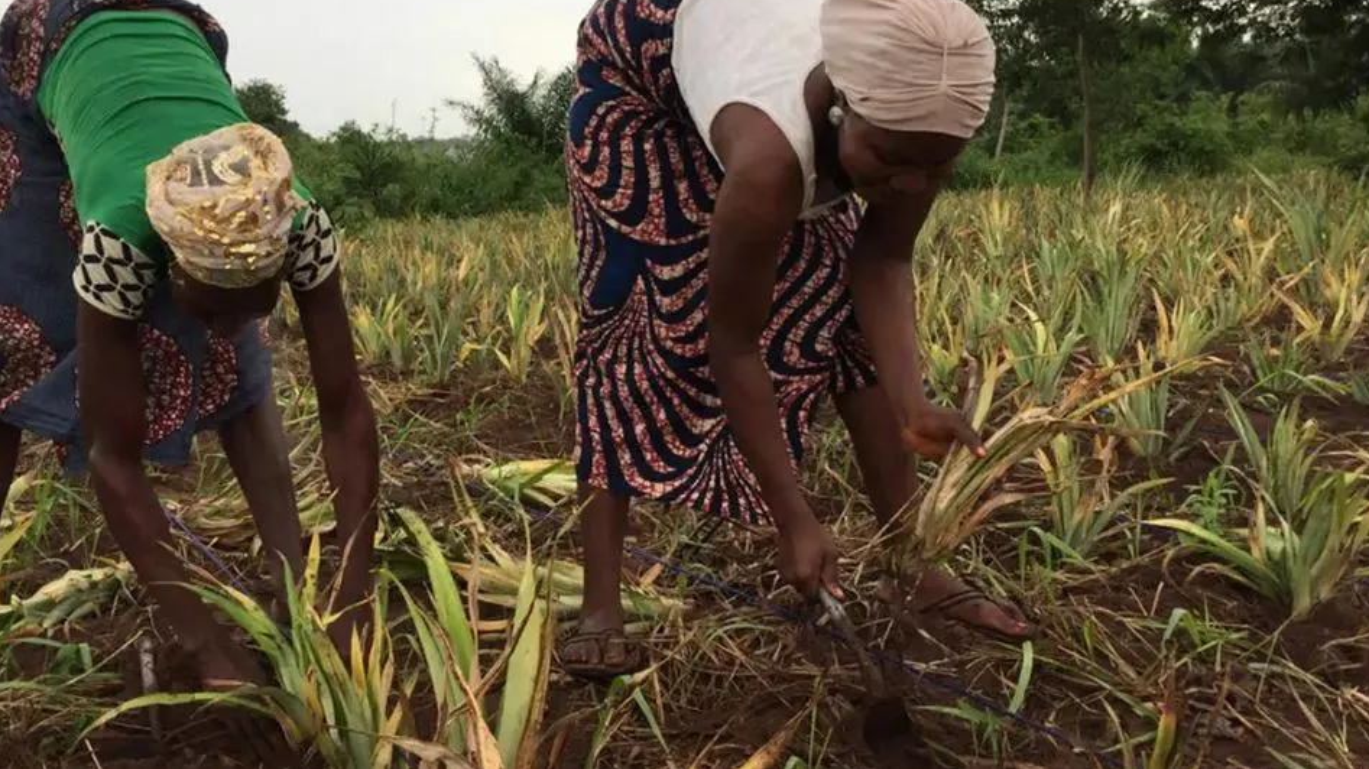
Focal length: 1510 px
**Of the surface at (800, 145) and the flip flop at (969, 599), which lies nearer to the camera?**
In this photo, of the surface at (800, 145) and the flip flop at (969, 599), the one closer to the camera is the surface at (800, 145).

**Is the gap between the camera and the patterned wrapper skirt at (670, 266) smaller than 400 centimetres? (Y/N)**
Y.

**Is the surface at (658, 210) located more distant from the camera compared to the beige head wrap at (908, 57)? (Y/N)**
Y.

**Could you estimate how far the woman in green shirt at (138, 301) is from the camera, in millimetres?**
Measured from the camera, the woman in green shirt at (138, 301) is 1927 millimetres away.

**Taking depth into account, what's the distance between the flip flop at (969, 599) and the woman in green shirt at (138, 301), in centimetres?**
The segment joining the flip flop at (969, 599) and the woman in green shirt at (138, 301) has a length of 129.5 centimetres.

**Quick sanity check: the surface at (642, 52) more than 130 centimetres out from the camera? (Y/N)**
Y.

